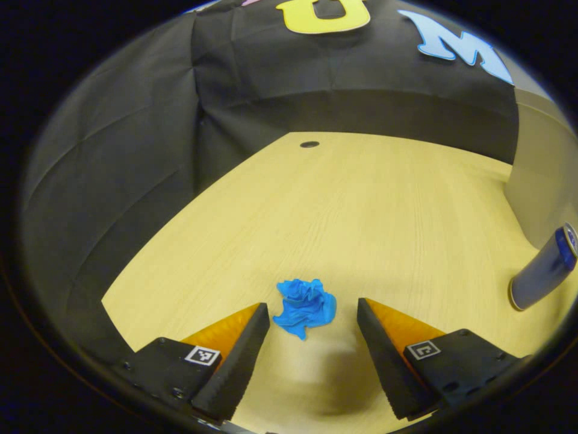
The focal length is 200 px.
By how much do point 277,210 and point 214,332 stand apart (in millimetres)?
202

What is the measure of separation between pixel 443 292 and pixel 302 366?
143 mm

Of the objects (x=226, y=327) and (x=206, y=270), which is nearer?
(x=226, y=327)

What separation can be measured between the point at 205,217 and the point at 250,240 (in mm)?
109

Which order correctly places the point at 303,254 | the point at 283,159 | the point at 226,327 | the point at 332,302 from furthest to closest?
the point at 283,159 > the point at 303,254 > the point at 332,302 > the point at 226,327

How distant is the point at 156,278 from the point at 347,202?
0.941 ft

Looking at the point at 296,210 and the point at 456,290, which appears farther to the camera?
the point at 296,210

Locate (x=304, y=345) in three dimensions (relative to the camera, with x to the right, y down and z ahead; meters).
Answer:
(0.010, 0.114, 0.120)

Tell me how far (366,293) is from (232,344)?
12.1cm

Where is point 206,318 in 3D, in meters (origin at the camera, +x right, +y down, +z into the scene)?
(-0.083, 0.110, 0.151)

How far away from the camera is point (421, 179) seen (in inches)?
10.37

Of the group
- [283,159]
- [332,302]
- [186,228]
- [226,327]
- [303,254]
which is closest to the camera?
[226,327]

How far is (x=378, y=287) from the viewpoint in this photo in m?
0.148

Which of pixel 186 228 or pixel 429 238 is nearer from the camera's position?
pixel 429 238

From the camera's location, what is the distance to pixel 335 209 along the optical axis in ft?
0.804

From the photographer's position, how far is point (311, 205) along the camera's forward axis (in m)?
0.261

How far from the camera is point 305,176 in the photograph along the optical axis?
33.0 cm

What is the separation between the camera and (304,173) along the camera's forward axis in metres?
0.338

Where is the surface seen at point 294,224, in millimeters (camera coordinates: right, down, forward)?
(7, 11, 237)

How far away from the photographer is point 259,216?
0.866ft

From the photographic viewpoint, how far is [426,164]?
30.3 cm

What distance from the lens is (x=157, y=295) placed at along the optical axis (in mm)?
180

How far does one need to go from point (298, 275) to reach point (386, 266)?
0.285ft
